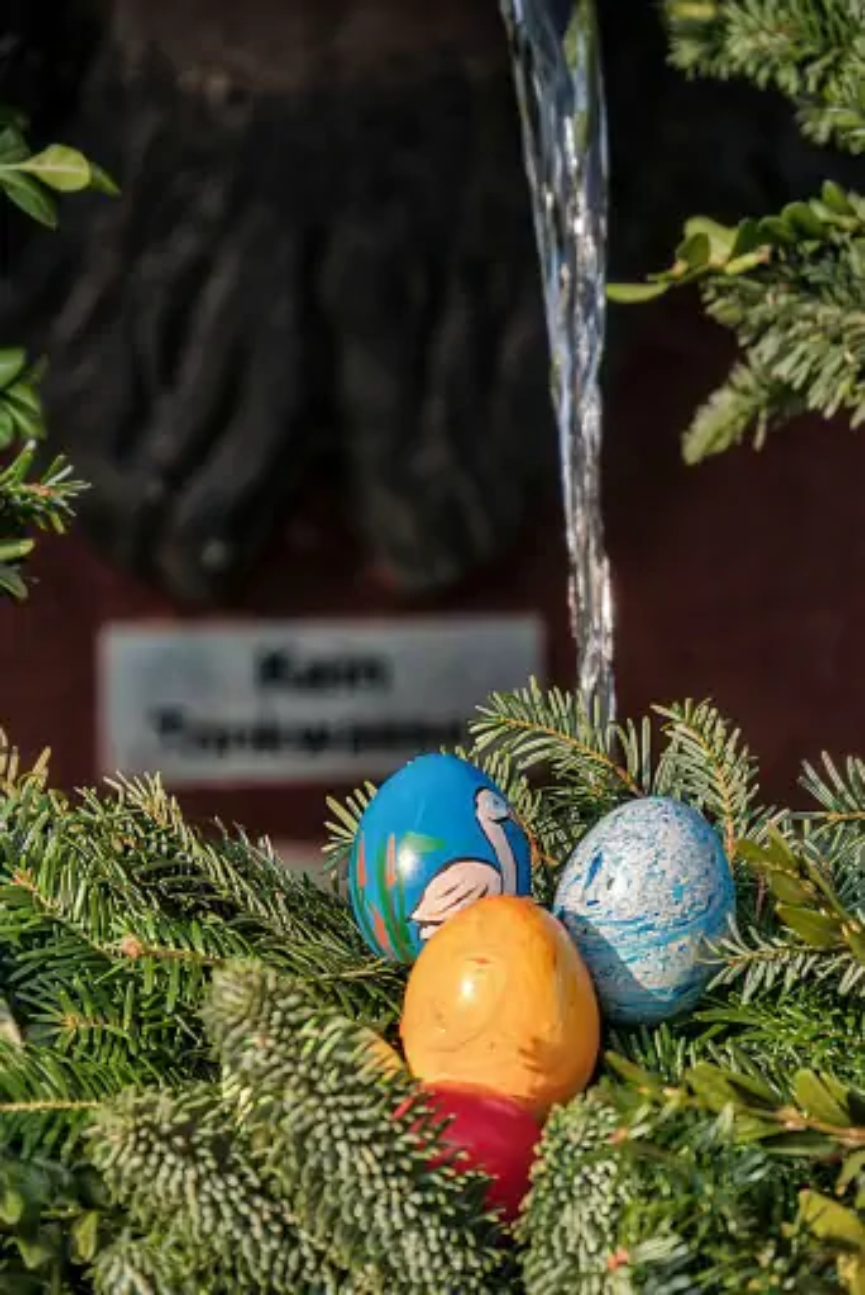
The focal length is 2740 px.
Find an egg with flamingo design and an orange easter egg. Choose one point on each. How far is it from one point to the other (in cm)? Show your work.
Egg with flamingo design: pixel (433, 853), depth ≈ 72.2 cm
Orange easter egg: pixel (502, 1005), depth ≈ 66.2 cm
Difference in the image plane ≈ 3.6 cm
Depth difference = 72.2 - 66.2 = 6.0 cm
Distance = √(difference in the image plane² + depth difference²) = √(3.6² + 6.0²) = 7.0 cm
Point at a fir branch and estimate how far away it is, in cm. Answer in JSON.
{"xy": [555, 739], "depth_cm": 77.1}
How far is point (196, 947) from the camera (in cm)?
70.1
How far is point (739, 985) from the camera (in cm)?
71.5
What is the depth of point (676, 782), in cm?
76.7
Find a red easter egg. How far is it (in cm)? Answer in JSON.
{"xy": [486, 1139], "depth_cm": 64.7}
